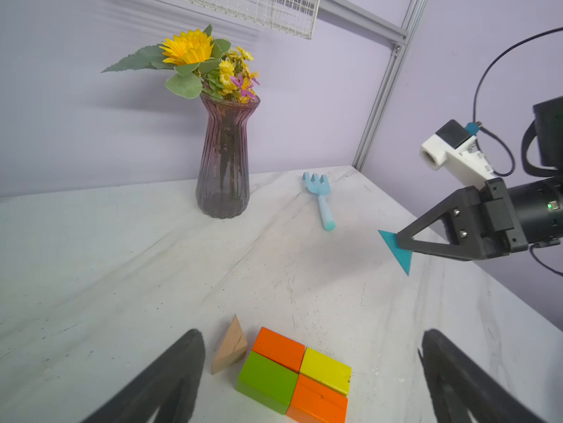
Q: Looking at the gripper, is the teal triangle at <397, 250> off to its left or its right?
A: right
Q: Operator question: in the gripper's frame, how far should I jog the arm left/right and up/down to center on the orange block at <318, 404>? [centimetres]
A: 0.3 centimetres to the right; 20.1 centimetres down
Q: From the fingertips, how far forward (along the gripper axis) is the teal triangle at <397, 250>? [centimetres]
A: 16.8 centimetres
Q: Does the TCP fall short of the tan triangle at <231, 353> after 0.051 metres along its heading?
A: yes
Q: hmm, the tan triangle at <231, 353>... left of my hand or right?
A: left
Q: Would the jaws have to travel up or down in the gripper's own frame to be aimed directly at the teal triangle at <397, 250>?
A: down
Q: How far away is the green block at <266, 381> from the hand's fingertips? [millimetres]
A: 211 millimetres
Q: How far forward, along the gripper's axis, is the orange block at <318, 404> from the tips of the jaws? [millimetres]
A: 75 millimetres
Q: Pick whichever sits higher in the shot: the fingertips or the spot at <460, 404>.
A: the fingertips
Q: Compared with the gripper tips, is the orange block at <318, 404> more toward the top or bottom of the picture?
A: bottom
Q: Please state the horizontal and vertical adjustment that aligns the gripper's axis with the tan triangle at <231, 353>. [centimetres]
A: 9.6 centimetres to the left; 17.1 centimetres down
